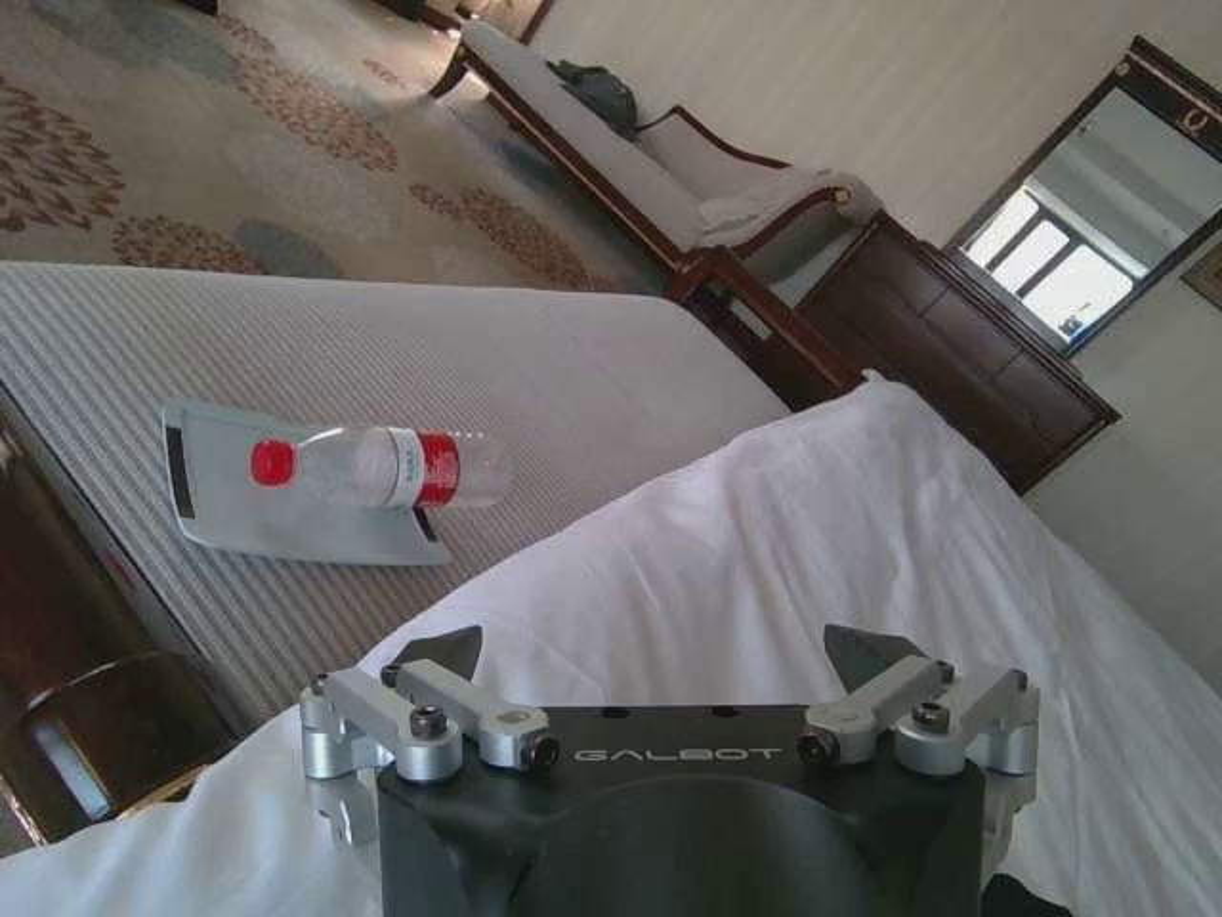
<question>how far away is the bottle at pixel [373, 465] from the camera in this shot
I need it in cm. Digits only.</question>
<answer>56</answer>
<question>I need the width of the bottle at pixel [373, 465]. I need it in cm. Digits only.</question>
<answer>6</answer>
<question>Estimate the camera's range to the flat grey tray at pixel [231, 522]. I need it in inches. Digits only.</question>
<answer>19</answer>
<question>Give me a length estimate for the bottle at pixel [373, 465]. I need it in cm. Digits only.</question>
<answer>21</answer>
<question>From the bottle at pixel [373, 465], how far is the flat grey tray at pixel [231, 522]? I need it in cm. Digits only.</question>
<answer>10</answer>
